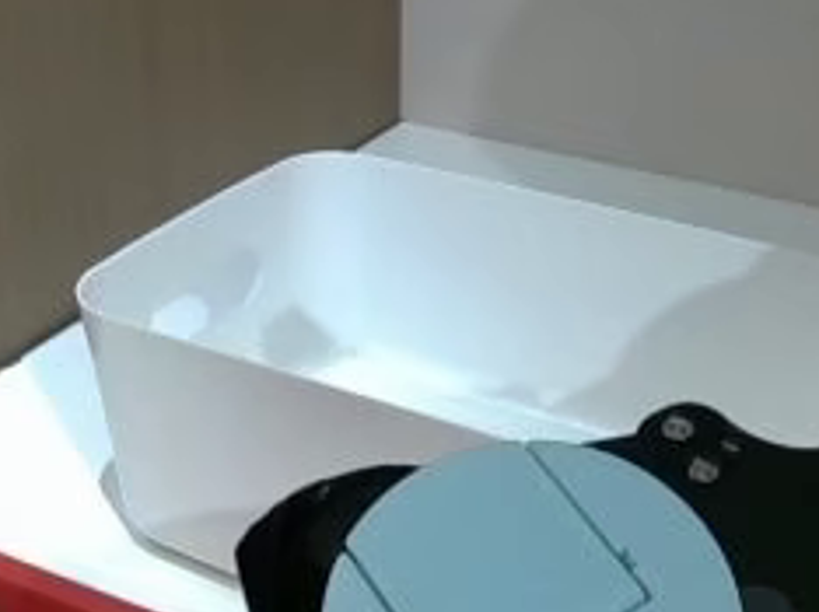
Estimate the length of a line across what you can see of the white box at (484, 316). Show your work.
True size ≈ 30.4 cm
Opposite edges: (104, 399), (788, 250)
Size in the image = √((788 − 104)² + (399 − 250)²) = 700 px
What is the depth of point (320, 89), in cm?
94.1
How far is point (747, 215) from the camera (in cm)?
92.3
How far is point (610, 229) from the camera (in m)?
0.649
